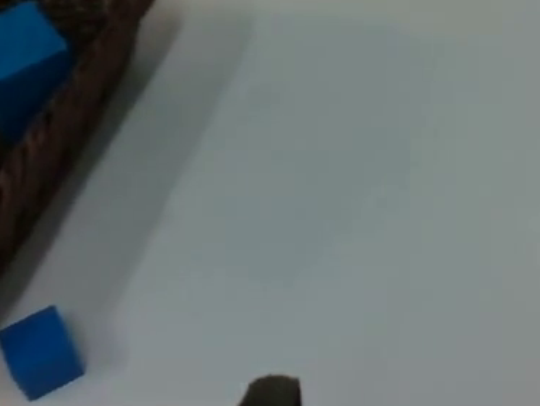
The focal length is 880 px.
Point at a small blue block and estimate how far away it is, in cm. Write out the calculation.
Location: (39, 351)
Opposite edges: (23, 318), (58, 387)
Span in the image = √((58 − 23)² + (387 − 318)²) = 77 px
Physical span ≈ 3.8 cm
Depth = focal length × physical span / span in the image = 880 × 3.8 / 77 = 43.4 cm
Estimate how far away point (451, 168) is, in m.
0.51
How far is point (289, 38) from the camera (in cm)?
59.1
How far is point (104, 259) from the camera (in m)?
0.48
